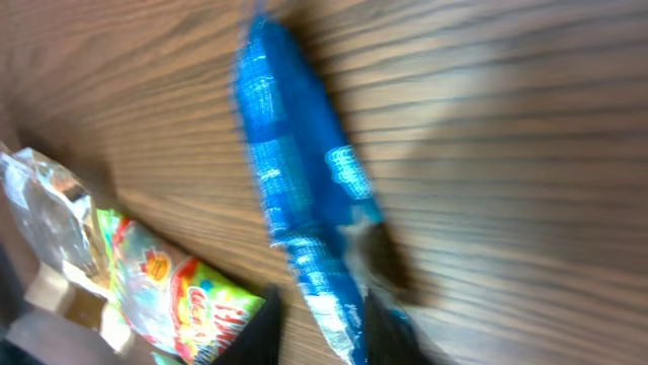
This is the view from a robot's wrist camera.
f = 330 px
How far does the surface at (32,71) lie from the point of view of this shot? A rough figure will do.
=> 28 cm
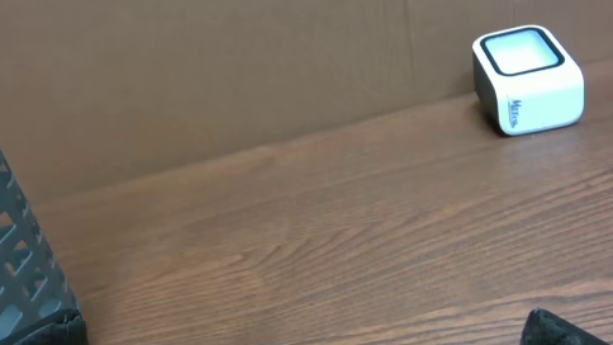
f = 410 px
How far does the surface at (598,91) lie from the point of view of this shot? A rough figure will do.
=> 52 cm
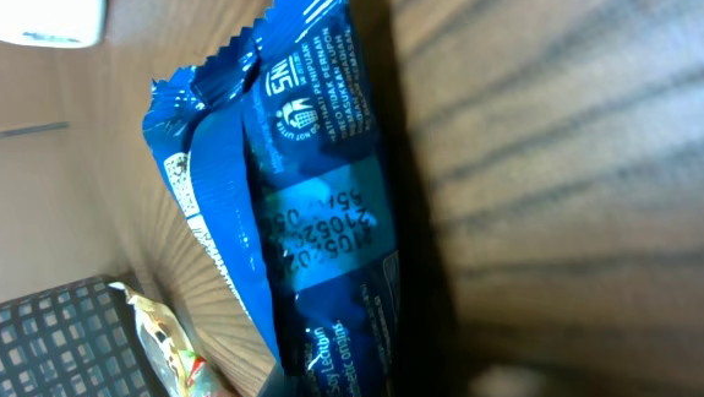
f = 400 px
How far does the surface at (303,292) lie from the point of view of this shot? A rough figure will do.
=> 6 cm
